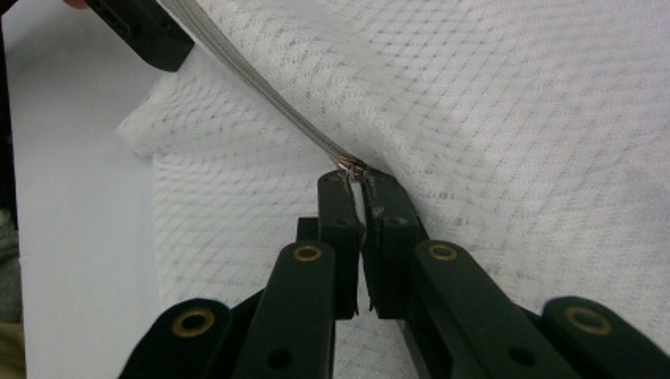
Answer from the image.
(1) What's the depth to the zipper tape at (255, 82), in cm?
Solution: 10.8 centimeters
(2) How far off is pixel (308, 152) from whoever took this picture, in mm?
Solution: 125 millimeters
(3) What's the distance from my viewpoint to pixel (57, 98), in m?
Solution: 0.216 meters
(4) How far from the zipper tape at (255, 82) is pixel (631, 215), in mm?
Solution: 121 millimeters
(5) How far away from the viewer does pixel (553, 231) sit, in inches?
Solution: 4.2 inches
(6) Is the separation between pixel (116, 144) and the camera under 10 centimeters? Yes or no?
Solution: no
